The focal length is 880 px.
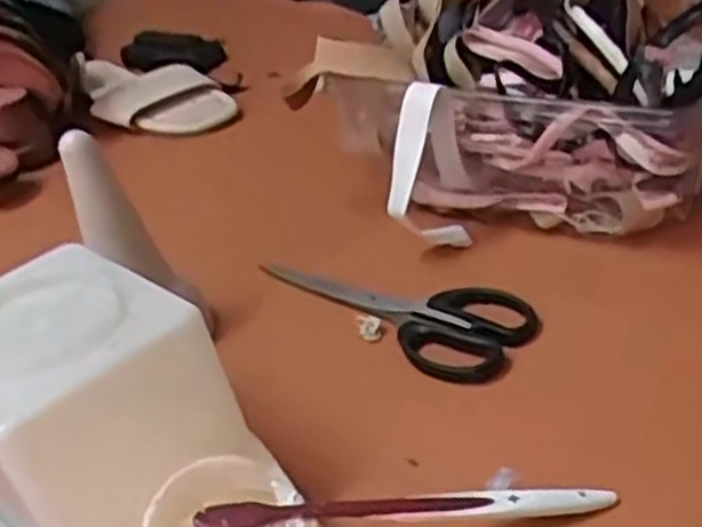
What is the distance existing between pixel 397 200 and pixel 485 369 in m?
0.132

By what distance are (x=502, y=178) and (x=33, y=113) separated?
0.418 m

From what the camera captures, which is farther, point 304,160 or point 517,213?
point 304,160

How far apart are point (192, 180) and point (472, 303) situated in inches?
14.68

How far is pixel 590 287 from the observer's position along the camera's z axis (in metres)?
0.528

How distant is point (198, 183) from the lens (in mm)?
823

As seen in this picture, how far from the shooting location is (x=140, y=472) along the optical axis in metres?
0.407

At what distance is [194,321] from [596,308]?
252 mm

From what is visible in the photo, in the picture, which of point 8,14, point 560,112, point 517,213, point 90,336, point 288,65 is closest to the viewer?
point 90,336

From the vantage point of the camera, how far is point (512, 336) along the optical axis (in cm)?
50.4

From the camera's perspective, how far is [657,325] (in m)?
0.524

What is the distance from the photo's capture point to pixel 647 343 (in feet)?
1.756

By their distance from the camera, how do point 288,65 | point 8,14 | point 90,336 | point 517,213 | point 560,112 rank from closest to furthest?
point 90,336
point 560,112
point 517,213
point 8,14
point 288,65

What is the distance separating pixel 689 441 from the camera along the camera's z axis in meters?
0.575

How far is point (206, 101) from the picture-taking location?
2.646 feet

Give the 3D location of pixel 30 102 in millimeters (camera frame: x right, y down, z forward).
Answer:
(-263, -130, 804)

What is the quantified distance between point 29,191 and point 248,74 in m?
0.234

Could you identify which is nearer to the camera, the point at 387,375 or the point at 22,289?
the point at 22,289

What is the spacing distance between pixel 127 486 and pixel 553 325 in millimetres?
274

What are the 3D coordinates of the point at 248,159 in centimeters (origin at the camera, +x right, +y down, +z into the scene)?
(-8.6, -8.8, 80.7)

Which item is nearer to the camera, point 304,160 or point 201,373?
point 201,373

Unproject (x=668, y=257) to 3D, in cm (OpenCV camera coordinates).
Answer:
(19.2, -0.4, 51.6)

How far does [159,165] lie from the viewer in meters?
0.821
